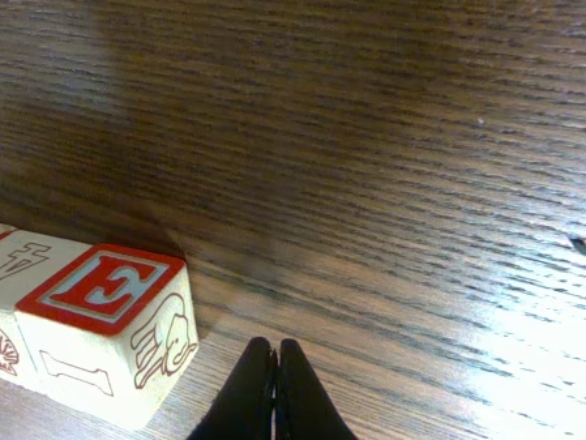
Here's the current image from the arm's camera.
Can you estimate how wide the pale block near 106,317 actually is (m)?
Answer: 0.046 meters
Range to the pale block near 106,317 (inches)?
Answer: 3.7 inches
